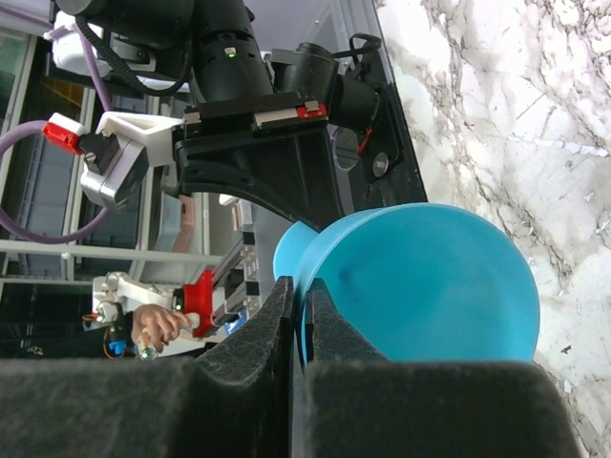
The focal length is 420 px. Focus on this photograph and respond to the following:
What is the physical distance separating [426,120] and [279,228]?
0.41 meters

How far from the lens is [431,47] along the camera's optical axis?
46.0cm

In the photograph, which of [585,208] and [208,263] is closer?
[585,208]

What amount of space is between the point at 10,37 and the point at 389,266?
295.9 centimetres

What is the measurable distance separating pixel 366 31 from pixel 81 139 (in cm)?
46.8

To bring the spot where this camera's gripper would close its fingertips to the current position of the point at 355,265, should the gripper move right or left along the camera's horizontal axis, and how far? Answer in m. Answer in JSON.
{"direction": "right", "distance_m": 0.019}

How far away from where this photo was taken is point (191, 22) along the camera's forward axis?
0.928 ft

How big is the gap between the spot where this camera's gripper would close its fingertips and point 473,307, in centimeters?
6.5

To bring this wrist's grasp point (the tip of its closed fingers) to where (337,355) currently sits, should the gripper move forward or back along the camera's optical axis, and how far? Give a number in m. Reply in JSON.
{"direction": "back", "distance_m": 0.071}

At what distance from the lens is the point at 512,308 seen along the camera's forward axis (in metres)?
0.15

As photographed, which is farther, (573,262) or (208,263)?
(208,263)

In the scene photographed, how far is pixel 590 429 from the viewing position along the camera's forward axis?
0.27 metres

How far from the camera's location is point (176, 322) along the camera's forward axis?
105.2cm

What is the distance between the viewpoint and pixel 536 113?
335 mm

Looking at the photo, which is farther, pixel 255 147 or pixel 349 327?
pixel 255 147

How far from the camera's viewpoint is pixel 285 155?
283 millimetres

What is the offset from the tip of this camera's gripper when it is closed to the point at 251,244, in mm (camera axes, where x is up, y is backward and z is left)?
(-15, -771, 119)

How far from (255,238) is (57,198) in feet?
5.03

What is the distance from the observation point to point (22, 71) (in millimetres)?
2248

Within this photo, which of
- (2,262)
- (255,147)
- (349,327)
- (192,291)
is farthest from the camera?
(2,262)

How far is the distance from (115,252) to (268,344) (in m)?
2.09

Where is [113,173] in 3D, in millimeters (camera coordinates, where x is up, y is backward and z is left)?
(34, -259, 118)

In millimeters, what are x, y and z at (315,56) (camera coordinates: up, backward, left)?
(191, -459, -11)

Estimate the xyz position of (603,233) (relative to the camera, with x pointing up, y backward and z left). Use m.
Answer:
(-0.003, -0.278, -0.208)

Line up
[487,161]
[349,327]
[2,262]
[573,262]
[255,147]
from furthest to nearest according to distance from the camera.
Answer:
[2,262]
[487,161]
[573,262]
[255,147]
[349,327]

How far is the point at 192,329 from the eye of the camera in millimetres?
1083

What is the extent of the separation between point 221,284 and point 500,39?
890 millimetres
